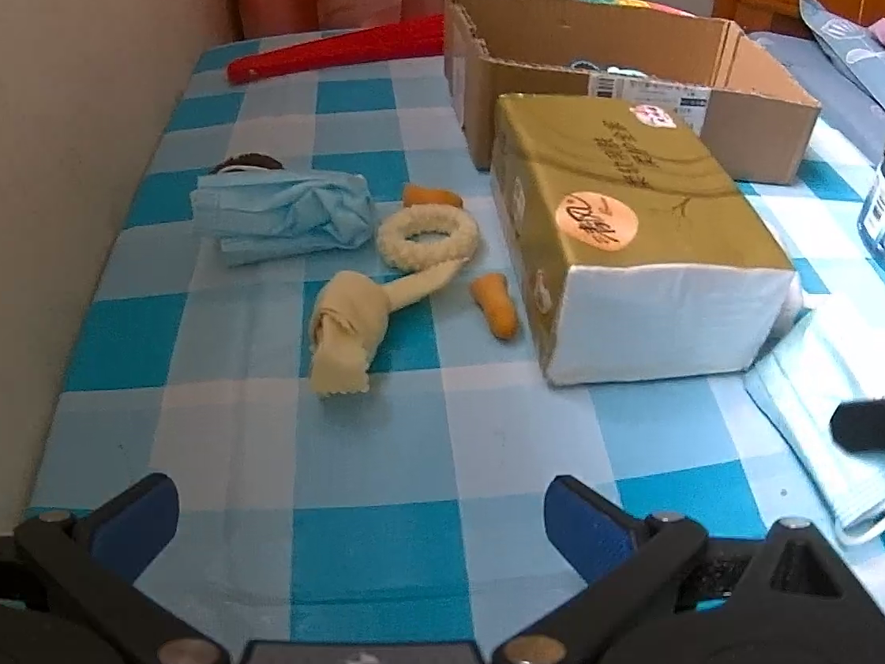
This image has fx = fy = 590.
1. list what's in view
face masks, gold pack, cardboard box, beige ring, knotted beige strip, orange pieces, long red object, checked tablecloth
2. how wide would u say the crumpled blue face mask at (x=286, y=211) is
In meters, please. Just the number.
0.041
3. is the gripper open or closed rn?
The gripper is open.
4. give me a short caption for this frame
Gripper over a cluttered checked tablecloth
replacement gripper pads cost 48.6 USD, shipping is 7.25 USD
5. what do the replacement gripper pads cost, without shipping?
48.6 USD
